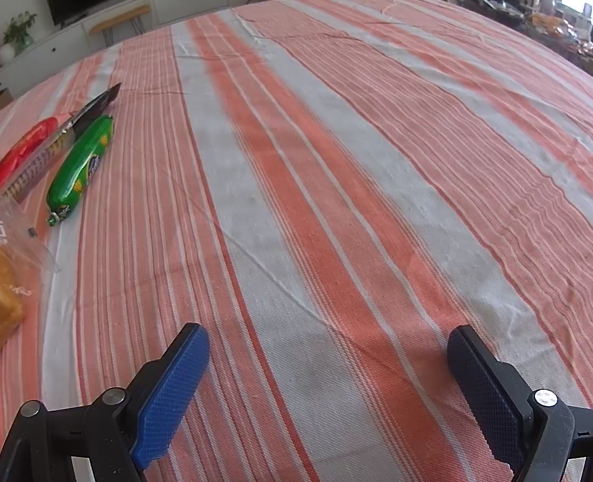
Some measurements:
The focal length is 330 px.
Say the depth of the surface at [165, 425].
7.6 cm
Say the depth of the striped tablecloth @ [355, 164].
17.3 cm
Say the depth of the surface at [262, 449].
9.4 cm
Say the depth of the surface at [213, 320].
12.5 cm
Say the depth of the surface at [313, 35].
31.4 cm
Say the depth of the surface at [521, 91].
22.6 cm
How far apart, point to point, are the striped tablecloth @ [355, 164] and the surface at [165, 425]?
15.1 cm
